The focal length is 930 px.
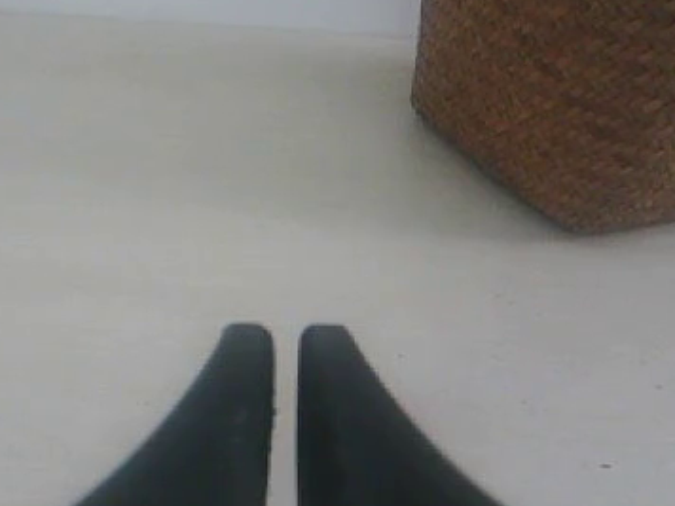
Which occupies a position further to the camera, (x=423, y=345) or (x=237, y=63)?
(x=237, y=63)

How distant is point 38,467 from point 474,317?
20.1cm

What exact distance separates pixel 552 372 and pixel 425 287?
7.3 cm

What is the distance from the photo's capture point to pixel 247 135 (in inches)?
21.92

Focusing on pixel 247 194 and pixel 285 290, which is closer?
pixel 285 290

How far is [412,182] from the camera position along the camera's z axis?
1.733 ft

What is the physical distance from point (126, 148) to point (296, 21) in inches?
8.15

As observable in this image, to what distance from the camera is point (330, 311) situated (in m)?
0.430

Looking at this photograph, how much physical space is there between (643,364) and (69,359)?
0.247 meters

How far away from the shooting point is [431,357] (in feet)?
1.352

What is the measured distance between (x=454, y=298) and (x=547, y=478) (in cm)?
10.7

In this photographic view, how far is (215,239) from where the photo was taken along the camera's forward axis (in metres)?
0.467

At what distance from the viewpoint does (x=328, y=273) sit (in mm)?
453

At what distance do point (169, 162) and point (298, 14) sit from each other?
0.207 m

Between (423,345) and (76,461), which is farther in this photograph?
(423,345)

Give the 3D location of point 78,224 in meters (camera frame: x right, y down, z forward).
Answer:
(-0.131, -0.014, 0.467)

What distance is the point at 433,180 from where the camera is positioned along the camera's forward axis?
0.532 m

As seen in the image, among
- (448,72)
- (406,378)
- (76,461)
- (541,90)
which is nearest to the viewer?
(76,461)

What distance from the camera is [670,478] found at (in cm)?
37.1

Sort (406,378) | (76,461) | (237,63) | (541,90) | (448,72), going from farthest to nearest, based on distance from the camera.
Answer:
(237,63) > (448,72) > (541,90) > (406,378) > (76,461)

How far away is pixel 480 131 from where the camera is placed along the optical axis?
1.745 feet

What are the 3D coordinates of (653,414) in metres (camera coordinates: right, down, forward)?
(0.129, 0.065, 0.398)

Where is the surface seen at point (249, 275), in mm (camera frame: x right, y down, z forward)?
(-42, 11, 446)
